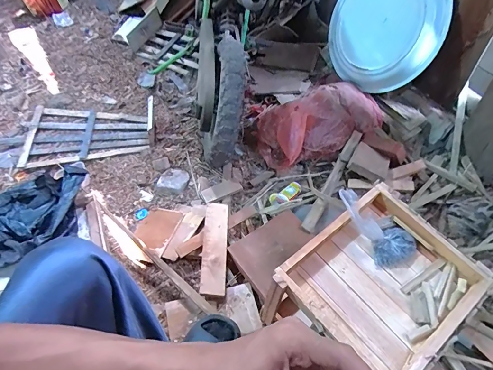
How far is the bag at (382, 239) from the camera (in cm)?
56.8
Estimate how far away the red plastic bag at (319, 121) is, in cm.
107.5
